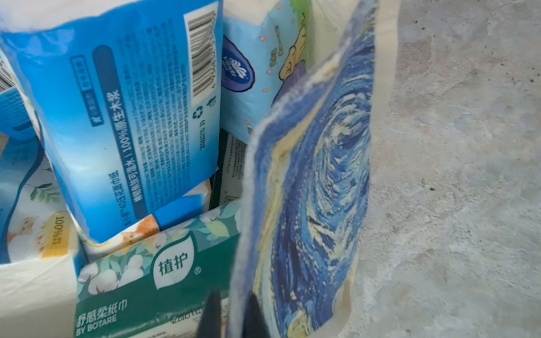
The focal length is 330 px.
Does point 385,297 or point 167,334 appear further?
point 385,297

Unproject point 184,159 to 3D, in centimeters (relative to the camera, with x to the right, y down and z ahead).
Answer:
(-5.1, -0.6, 18.9)

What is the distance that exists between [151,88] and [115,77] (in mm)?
18

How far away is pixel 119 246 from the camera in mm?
214

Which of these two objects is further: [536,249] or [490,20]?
[490,20]

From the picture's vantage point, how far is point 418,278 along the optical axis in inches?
13.69

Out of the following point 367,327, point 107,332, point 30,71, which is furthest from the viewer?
point 367,327

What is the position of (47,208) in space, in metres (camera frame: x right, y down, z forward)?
(-0.141, 0.023, 0.201)

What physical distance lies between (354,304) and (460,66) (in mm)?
267

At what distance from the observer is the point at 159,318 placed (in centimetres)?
19.5

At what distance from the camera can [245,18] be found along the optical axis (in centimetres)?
15.4

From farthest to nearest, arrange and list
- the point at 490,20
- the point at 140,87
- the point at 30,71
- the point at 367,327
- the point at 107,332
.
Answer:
the point at 490,20 → the point at 367,327 → the point at 107,332 → the point at 140,87 → the point at 30,71

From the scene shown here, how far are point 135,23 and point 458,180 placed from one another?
348 millimetres

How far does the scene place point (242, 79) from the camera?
7.18 inches

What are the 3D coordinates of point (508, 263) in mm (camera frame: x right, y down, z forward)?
(222, 79, 348)

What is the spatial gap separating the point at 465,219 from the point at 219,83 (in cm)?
29.7

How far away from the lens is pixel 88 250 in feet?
0.693

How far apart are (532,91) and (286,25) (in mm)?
341

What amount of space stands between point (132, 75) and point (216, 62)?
0.044m

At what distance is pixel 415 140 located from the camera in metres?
0.370

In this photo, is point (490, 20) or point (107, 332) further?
point (490, 20)

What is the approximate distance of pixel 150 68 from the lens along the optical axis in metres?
0.137

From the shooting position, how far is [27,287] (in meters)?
0.192
